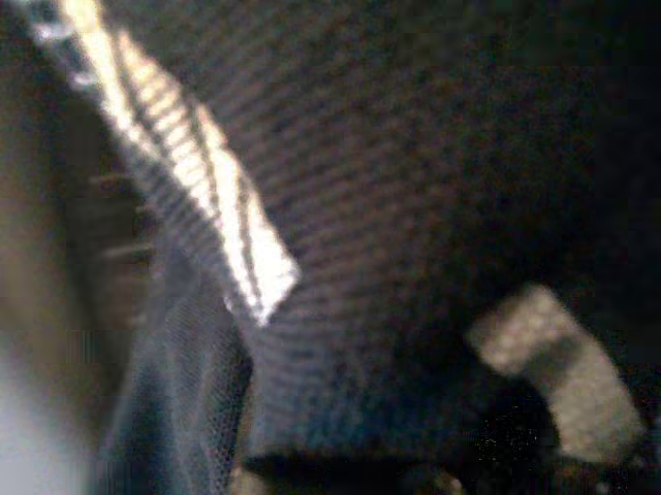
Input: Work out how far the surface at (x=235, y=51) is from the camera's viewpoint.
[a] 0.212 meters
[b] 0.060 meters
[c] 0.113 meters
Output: [b]
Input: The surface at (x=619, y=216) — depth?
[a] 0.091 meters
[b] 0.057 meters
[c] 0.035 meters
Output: [b]
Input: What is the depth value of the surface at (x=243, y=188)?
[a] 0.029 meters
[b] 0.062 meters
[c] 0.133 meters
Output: [b]
